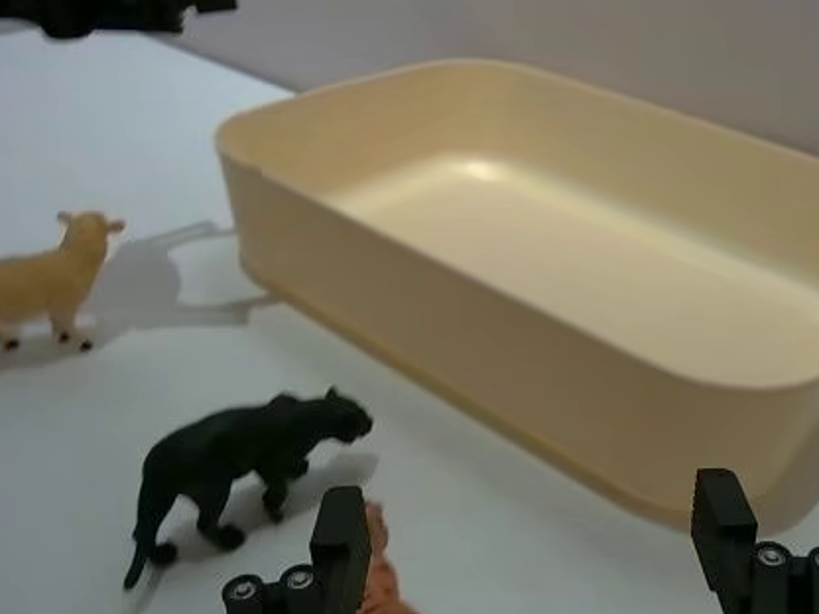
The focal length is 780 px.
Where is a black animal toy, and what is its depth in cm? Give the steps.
Position in the image: (266, 439)
Opposite edges: (135, 521), (366, 415)
Size in the image = √((366 - 135)² + (521 - 415)²) = 254 px
Actual size ≈ 9.1 cm
Distance = focal length × actual size / size in the image = 780 × 9.1 / 254 = 27.9 cm
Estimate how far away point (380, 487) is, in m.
0.333
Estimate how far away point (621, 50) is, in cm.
51.7
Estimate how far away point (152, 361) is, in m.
0.389
